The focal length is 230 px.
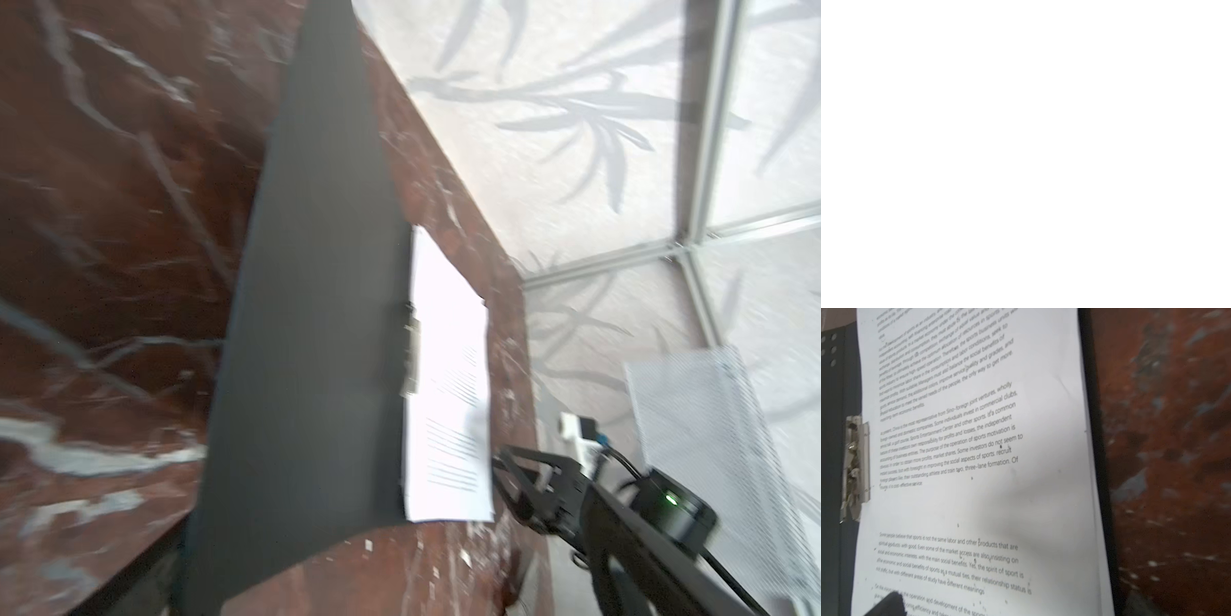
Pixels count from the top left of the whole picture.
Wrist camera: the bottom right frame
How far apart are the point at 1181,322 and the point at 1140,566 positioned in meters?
0.095

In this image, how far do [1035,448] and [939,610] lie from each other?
4.62 inches

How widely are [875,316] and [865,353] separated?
0.033 metres

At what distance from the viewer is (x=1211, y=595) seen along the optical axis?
86mm

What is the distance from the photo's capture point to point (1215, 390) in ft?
0.300

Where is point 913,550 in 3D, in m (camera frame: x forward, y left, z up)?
(0.159, 0.083, -0.061)

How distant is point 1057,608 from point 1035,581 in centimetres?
1.5

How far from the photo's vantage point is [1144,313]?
4.15 inches

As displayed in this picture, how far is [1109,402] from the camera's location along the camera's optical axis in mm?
109

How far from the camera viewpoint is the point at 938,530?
14.8cm

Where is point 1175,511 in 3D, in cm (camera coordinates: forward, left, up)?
(9.3, -5.9, -1.9)

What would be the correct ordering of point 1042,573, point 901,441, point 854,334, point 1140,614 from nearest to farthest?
point 1140,614, point 1042,573, point 901,441, point 854,334

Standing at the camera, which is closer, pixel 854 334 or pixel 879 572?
pixel 879 572

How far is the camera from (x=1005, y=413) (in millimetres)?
129

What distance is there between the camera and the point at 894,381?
0.187 m

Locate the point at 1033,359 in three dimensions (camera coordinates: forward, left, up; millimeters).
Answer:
(123, -4, 50)

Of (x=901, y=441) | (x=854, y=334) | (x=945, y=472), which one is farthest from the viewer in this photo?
(x=854, y=334)

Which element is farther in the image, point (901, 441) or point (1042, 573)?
point (901, 441)

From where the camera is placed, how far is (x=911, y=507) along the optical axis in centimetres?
16.3

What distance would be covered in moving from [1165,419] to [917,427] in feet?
0.506

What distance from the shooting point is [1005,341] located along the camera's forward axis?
13.3 cm

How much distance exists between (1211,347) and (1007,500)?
0.105 m

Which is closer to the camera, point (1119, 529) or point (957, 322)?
point (1119, 529)
